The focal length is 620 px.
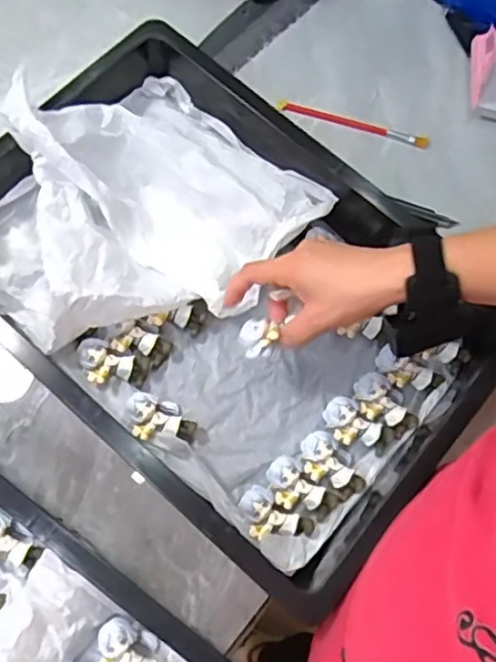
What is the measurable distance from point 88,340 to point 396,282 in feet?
0.89

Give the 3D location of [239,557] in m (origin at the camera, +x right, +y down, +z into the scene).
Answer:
(-0.005, 0.159, 0.437)

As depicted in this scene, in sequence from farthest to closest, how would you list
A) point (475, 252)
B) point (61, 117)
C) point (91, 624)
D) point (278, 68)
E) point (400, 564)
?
point (278, 68), point (61, 117), point (91, 624), point (475, 252), point (400, 564)

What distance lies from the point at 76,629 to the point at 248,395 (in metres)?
0.23

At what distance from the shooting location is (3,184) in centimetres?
54.0

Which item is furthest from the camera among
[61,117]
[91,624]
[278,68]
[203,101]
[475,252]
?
[278,68]

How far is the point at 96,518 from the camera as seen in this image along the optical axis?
527mm

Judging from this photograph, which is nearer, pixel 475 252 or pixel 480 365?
pixel 475 252

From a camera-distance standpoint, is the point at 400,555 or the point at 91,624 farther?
the point at 91,624

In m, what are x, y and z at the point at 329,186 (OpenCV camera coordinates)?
(0.075, -0.131, 0.560)

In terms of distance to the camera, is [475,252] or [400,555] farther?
[475,252]

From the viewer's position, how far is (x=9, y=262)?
569 millimetres

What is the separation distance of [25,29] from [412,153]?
17.16 inches

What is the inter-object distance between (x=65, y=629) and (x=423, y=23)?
2.214ft

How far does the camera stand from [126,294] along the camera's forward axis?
518 millimetres

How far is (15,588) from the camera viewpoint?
48.8cm

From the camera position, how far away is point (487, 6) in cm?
64.4

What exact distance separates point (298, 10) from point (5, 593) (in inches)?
25.08

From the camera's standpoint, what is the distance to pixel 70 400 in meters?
0.47

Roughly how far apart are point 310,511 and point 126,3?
1.902ft

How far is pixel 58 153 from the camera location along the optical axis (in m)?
0.51

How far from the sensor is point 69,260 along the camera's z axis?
50.5 centimetres

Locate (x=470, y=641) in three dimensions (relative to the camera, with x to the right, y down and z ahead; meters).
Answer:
(0.087, 0.120, 0.239)
